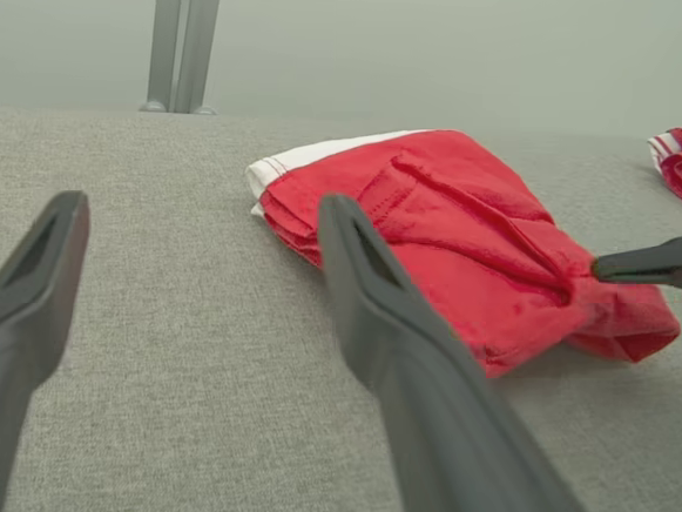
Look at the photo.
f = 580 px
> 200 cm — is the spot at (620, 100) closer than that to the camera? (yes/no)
Yes.
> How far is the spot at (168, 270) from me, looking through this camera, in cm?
28.1 cm.
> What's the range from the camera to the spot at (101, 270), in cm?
26.6 cm.
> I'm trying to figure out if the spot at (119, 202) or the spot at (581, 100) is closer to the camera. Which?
The spot at (119, 202).
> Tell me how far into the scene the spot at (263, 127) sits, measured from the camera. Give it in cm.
45.4 cm.
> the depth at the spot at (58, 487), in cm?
18.8 cm.
